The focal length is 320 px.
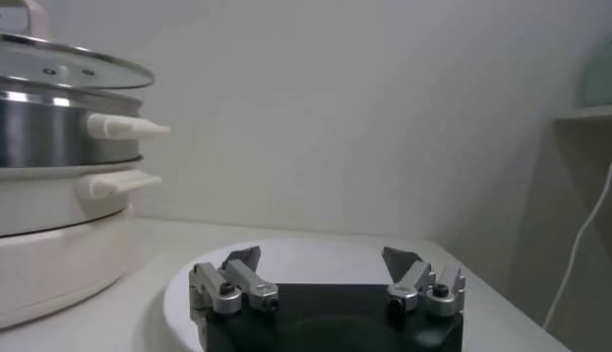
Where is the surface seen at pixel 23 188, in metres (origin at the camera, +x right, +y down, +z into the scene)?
(-0.241, 0.010, 0.273)

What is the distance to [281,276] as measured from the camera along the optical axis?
0.44 metres

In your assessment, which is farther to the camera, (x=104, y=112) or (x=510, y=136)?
(x=510, y=136)

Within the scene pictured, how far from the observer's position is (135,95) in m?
0.63

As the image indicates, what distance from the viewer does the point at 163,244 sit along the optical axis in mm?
528

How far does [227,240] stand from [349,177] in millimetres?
267

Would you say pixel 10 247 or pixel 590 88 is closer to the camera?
pixel 10 247

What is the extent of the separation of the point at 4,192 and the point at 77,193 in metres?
0.05

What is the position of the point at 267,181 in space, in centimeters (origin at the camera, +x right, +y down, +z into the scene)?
(-7.9, 1.1, 65.5)

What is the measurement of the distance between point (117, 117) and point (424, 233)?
1.944 ft

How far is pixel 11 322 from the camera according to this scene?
28.3 cm

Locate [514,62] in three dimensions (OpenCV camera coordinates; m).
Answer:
(0.408, -0.222, 0.625)

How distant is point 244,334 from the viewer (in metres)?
0.12

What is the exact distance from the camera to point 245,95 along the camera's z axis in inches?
25.05

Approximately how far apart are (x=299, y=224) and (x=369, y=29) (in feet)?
1.33

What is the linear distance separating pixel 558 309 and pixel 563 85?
0.47 meters

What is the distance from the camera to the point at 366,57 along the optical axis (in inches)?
24.47

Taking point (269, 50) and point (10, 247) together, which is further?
point (269, 50)

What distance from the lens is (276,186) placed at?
2.154 feet

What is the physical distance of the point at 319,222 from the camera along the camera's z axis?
0.67m

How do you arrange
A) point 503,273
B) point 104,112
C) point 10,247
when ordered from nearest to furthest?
point 10,247 → point 104,112 → point 503,273

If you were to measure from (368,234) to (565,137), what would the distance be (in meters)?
0.45

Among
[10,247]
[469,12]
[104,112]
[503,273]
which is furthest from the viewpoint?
[503,273]
